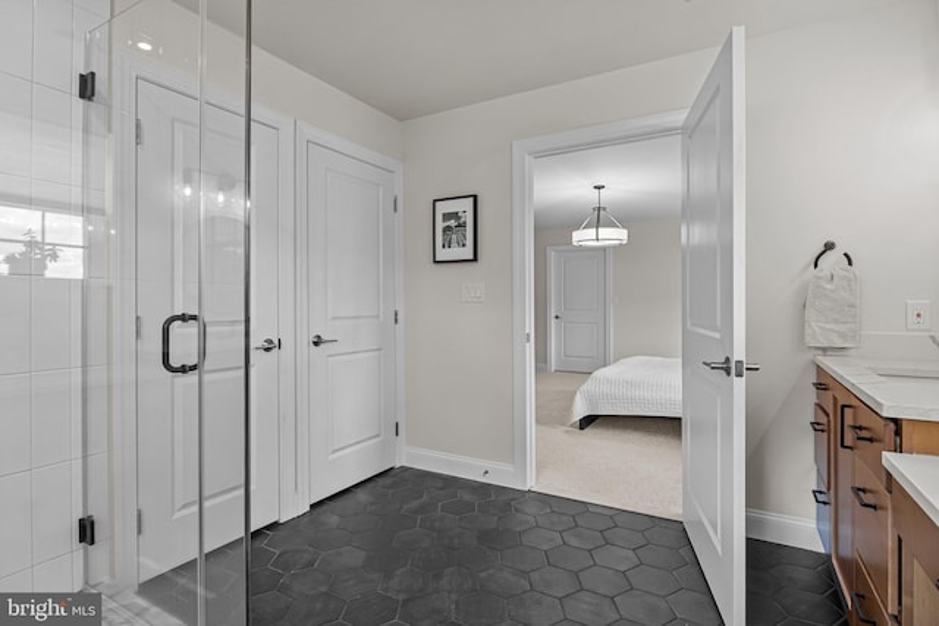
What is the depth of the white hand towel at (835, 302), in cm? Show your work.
Endpoints: (833, 266), (832, 349)
True span ~ 36.7 cm
Span in pixels = sqrt((833 - 832)**2 + (349 - 266)**2) = 83 px
Focal length ~ 470 px
Distance from the camera = focal length * true span / span in pixels = 470 * 36.7 / 83 = 207.8 cm
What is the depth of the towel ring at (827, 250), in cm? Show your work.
Endpoints: (812, 262), (853, 262)
True span ~ 18.6 cm
Span in pixels = 853 - 812 = 41 px
Distance from the camera = focal length * true span / span in pixels = 470 * 18.6 / 41 = 213.2 cm
